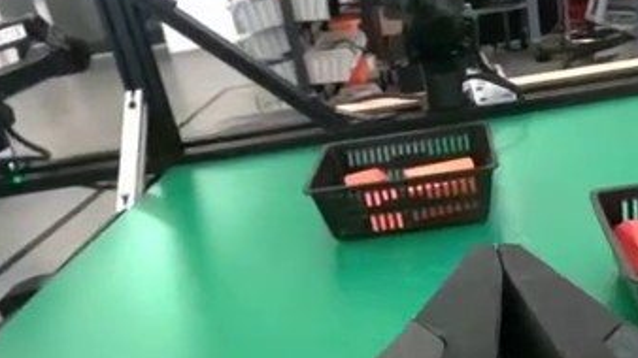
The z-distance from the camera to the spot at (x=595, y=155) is 531 mm.
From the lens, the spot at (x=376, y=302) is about 404 mm away.
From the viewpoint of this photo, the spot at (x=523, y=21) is 3981 mm away.
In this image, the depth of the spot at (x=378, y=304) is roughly 401 mm.
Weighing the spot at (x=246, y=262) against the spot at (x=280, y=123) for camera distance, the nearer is the spot at (x=246, y=262).
